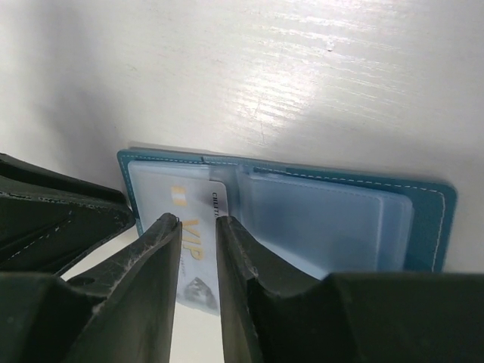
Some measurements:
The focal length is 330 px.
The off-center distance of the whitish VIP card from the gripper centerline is 5 millimeters to the left.
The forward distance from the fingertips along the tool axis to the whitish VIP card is 20 millimeters.
